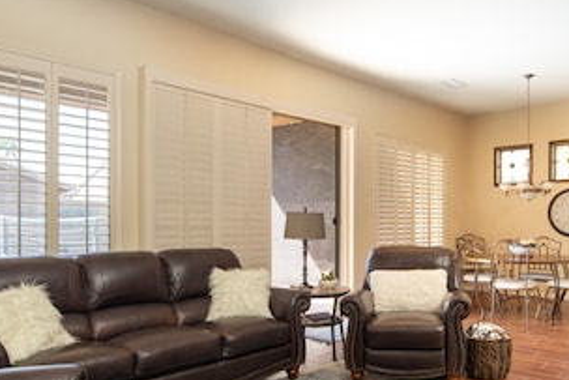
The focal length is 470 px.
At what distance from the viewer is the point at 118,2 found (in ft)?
13.5

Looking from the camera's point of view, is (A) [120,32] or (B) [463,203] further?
(B) [463,203]

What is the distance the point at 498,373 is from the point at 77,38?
3.93 metres

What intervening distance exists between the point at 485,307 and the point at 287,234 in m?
3.42

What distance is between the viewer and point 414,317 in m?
3.23

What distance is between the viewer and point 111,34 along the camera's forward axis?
4.09 meters

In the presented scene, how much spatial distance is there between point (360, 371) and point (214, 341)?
104 centimetres

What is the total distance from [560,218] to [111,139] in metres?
5.88

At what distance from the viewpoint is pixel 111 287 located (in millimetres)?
3376

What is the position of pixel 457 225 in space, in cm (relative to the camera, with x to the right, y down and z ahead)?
(287, 59, 723)

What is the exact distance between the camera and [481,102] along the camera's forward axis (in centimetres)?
661

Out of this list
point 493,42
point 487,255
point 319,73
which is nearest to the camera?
point 493,42

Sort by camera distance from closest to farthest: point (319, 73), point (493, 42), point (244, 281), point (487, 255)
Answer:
point (244, 281) → point (493, 42) → point (319, 73) → point (487, 255)

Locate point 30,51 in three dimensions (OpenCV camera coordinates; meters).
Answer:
(-1.66, -0.93, 3.74)

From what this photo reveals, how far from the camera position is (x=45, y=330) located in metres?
2.84

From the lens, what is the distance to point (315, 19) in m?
4.17

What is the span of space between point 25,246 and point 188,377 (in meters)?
1.56

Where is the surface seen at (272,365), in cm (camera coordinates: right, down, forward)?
(-5, 124, 329)

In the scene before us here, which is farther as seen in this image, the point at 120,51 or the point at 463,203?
the point at 463,203

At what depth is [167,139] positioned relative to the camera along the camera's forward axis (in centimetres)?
424

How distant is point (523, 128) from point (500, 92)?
1.09 m

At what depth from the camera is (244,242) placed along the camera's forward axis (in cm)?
466

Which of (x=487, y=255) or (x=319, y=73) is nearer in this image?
(x=319, y=73)
